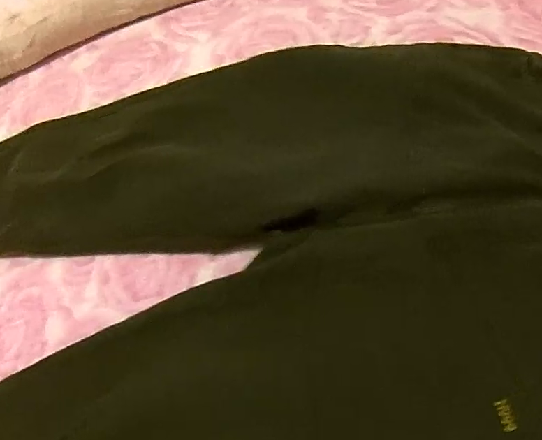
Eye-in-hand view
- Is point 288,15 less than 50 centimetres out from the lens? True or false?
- False.
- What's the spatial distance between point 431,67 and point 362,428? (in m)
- 0.329 metres.
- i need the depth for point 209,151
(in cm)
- 48.7 centimetres.
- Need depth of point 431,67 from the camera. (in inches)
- 18.2 inches.
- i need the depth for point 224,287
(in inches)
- 15.9 inches.
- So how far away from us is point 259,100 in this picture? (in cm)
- 50.1 centimetres.
